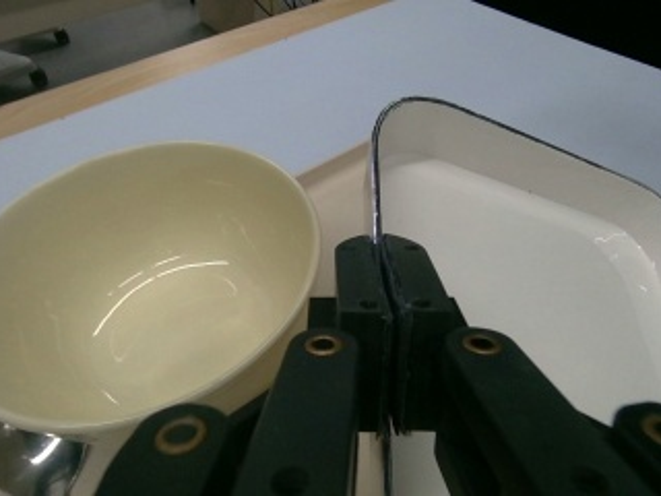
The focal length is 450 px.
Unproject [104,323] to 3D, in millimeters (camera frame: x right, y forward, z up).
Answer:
(-105, 208, -35)

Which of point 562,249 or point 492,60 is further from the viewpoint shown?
point 492,60

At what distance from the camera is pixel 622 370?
0.134 metres

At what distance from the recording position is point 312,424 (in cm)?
5.6

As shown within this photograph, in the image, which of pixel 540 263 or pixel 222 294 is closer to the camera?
pixel 540 263

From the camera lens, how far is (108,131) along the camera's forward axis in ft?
1.035

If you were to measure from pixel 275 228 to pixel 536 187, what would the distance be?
0.103 metres

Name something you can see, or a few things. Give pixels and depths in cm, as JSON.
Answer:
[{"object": "bowl", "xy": [124, 284], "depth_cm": 21.5}, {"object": "plate", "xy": [552, 280], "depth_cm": 14.7}, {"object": "metal spoon", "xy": [17, 459], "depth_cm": 15.7}]

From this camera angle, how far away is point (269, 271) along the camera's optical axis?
0.213 m

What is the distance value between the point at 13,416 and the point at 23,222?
82 millimetres

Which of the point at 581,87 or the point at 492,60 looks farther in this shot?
the point at 492,60

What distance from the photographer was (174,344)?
201 millimetres

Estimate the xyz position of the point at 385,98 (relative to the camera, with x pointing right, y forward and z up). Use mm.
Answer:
(41, 339, 113)

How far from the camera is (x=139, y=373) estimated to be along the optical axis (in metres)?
0.192

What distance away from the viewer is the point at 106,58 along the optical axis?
65.31 inches

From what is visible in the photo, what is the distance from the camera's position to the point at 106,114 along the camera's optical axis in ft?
1.084

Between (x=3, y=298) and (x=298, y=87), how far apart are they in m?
0.258

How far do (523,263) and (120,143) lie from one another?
271 mm
